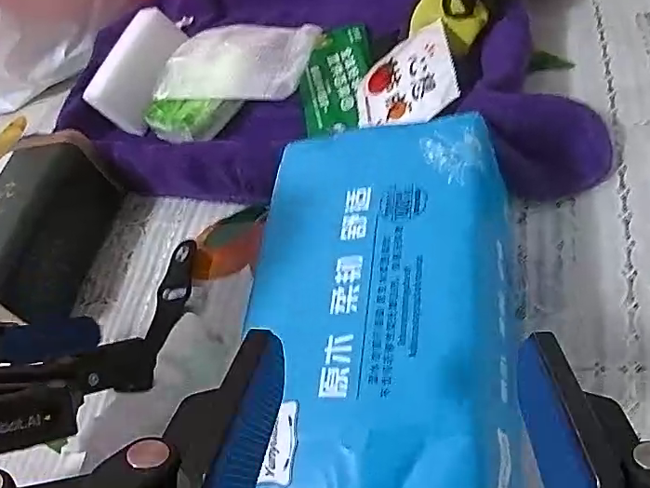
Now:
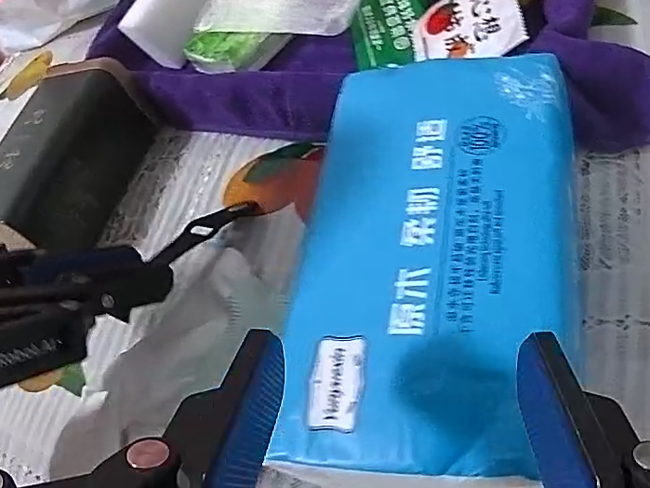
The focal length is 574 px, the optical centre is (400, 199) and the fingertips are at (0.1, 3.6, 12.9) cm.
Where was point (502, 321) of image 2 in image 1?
[418, 383]
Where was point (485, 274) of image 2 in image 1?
[404, 338]
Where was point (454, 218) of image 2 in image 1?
[376, 285]
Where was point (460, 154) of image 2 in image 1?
[384, 222]
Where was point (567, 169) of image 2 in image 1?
[496, 225]
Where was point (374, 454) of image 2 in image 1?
out of view
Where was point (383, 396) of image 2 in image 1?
[313, 454]
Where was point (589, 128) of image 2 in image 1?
[522, 179]
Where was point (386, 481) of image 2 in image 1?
out of view
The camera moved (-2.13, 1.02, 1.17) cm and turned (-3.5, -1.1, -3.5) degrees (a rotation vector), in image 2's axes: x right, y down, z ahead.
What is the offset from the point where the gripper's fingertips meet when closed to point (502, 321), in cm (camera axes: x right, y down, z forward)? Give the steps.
In image 1: (418, 383)
Lens distortion: small
With the camera's turn undone = (418, 383) rotated by (3.5, 1.1, 3.5) degrees = (419, 346)
Disparity in x = 419 − 502 = -83 px
Pixels from centre = 419 − 400 = 19 px
Depth = (focal length × move right − pixels from centre × move ahead) ÷ disparity = (574 × (-2.13) − 19 × 1.17) ÷ (-83) = (-1222.62 − 22.23) ÷ (-83) = -1244.85 ÷ (-83) = 15.0 cm
Right of the camera = (x − centre x) × depth ÷ focal length = (502 − 400) × 15.0 ÷ 574 = 2.7 cm
Down from the camera = (y − centre y) × depth ÷ focal length = (321 − 199) × 15.0 ÷ 574 = 3.2 cm
From the fingertips = (right, down, depth) − fingertips = (2.7, 3.2, 15.0) − (0.1, 3.6, 12.9) = (2.6, -0.4, 2.1) cm
Between the fingers? no
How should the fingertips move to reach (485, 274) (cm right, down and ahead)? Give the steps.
In image 1: (404, 338)
Lens distortion: small
With the camera's turn undone = (404, 338) rotated by (3.5, 1.1, 3.5) degrees = (408, 302)
Disparity in x = 408 − 485 = -77 px
Pixels from centre = 408 − 400 = 8 px
Depth = (focal length × move right − pixels from centre × move ahead) ÷ disparity = (574 × (-2.13) − 8 × 1.17) ÷ (-77) = (-1222.62 − 9.36) ÷ (-77) = -1231.98 ÷ (-77) = 16.0 cm
Right of the camera = (x − centre x) × depth ÷ focal length = (485 − 400) × 16.0 ÷ 574 = 2.4 cm
Down from the camera = (y − centre y) × depth ÷ focal length = (274 − 199) × 16.0 ÷ 574 = 2.1 cm
From the fingertips = (right, down, depth) − fingertips = (2.4, 2.1, 16.0) − (0.1, 3.6, 12.9) = (2.3, -1.5, 3.1) cm
Between the fingers? no
